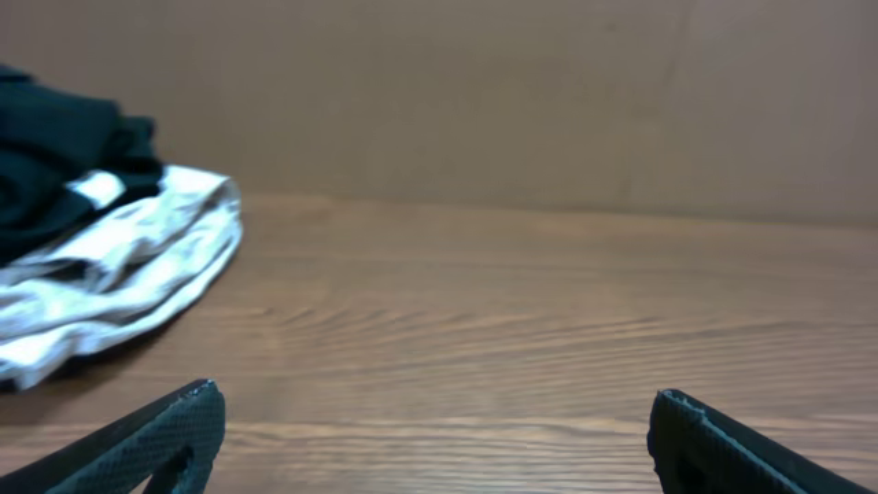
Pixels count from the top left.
Q1. Q: how far are the fingertips from the cloth at x=96, y=288 (cm)?
A1. 30.6 centimeters

